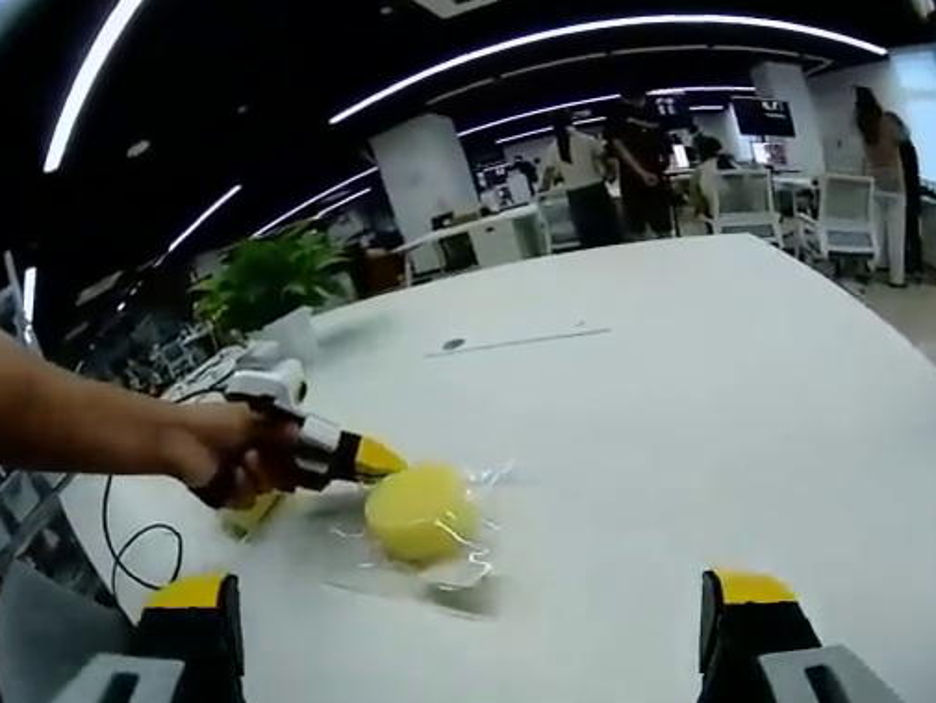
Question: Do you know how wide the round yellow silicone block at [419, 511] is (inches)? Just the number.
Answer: 2.9

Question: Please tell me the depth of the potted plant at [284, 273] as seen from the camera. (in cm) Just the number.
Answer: 74.5

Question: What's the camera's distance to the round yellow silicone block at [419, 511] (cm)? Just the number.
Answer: 26.7

